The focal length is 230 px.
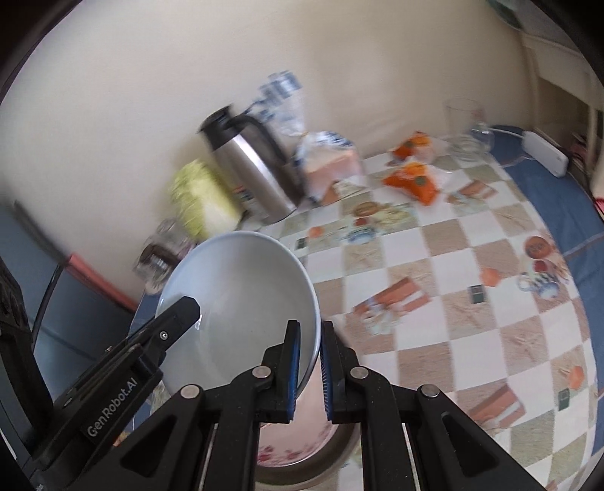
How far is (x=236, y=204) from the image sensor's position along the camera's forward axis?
1.825 ft

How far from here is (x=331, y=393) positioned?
6.9 centimetres

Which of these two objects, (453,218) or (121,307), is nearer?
(453,218)

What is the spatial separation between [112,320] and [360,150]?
5.523 feet

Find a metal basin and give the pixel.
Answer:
[313,472]

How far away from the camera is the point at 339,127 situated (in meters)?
0.47

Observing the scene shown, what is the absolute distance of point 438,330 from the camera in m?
0.24

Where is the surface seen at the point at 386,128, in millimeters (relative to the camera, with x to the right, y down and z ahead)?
(190, -324, 454)

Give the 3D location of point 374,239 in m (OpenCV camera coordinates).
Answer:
(0.111, -0.044, 0.365)

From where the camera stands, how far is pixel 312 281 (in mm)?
377

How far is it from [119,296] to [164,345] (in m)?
1.74

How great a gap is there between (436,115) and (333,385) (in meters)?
0.59

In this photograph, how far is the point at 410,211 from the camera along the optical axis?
35.9 centimetres

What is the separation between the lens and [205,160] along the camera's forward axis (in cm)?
54.9

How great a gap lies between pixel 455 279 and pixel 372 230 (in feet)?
0.54

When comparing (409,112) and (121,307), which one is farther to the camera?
(121,307)

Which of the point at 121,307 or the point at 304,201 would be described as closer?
the point at 304,201

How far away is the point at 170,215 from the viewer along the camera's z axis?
2.356 ft

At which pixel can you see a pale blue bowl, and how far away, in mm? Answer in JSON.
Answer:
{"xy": [242, 295], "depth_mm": 155}
